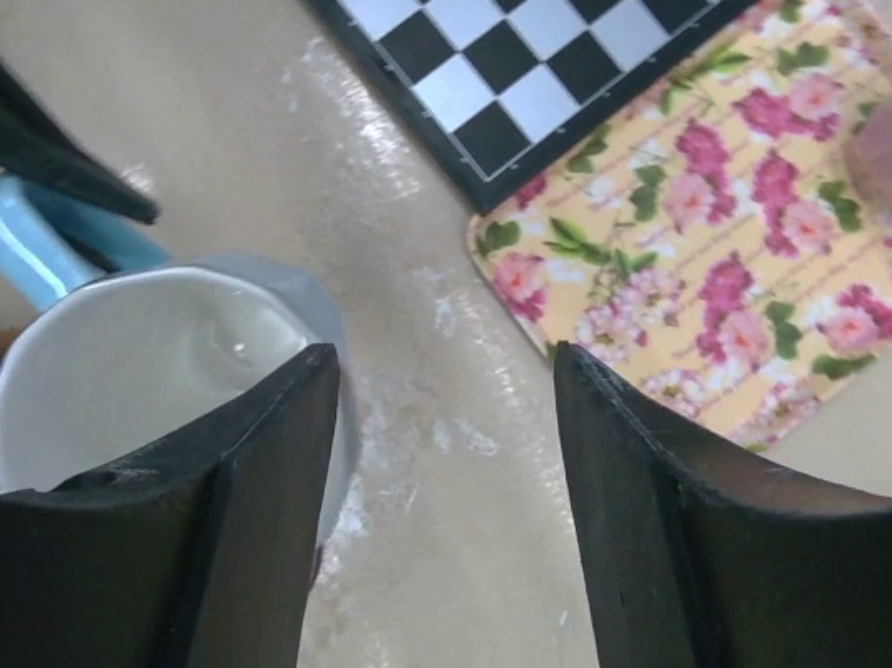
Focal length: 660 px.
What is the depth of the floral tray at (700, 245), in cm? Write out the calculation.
Real size ~ 21.0 cm
Opposite edges: (644, 96), (854, 374)
Size in pixels = sqrt((854 - 644)**2 + (374 - 96)**2) = 348 px
Depth = focal length * real size / size in pixels = 660 * 21.0 / 348 = 39.8 cm
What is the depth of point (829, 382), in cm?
39.2
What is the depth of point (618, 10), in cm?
39.6
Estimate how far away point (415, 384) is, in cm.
39.5
